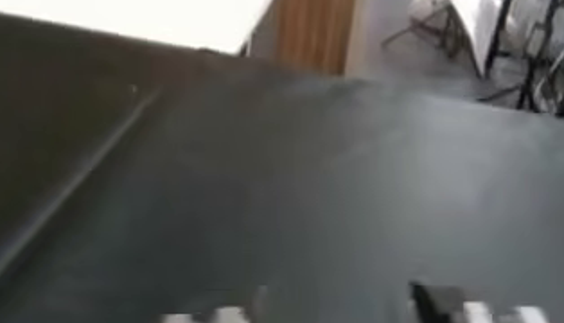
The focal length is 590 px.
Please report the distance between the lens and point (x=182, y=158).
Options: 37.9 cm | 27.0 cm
37.9 cm
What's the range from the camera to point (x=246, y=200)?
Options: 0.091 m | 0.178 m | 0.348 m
0.348 m
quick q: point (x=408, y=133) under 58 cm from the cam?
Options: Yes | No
Yes
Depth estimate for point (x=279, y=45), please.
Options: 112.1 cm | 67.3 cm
112.1 cm
